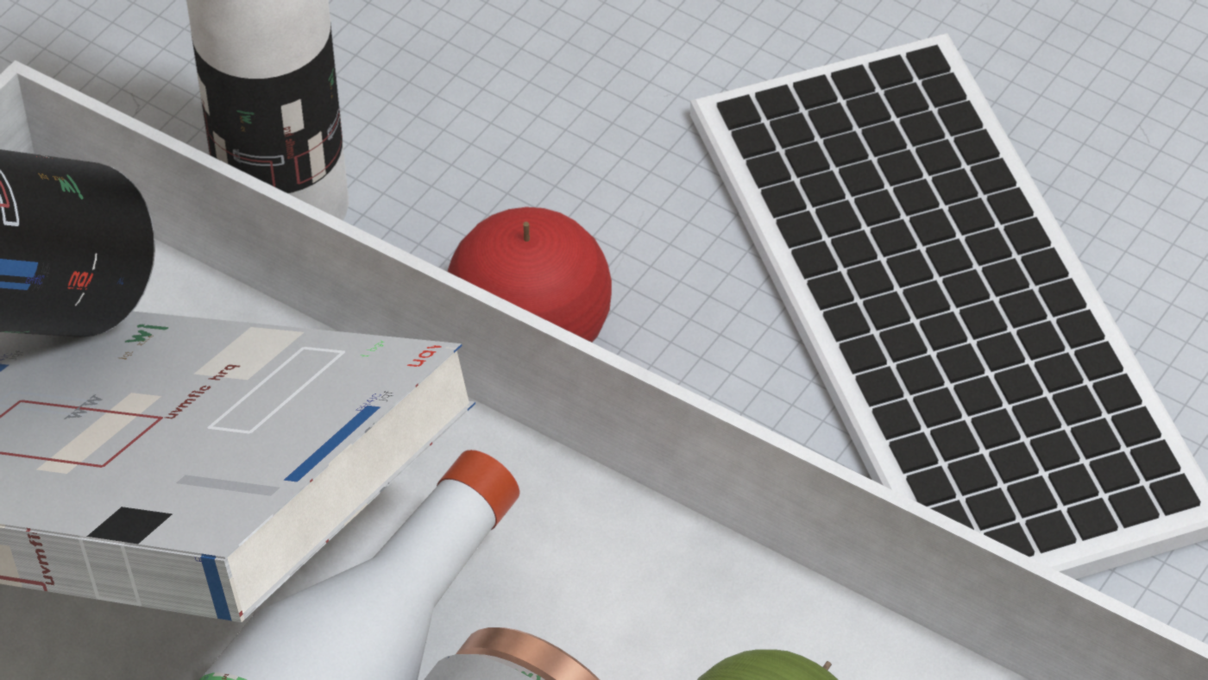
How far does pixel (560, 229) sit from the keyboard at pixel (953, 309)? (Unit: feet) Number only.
0.6
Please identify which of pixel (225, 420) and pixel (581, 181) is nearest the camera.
pixel (225, 420)
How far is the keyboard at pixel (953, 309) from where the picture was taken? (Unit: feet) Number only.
4.7
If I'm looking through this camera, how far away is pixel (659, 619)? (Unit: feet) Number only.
4.4
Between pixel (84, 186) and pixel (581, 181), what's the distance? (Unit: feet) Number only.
0.9
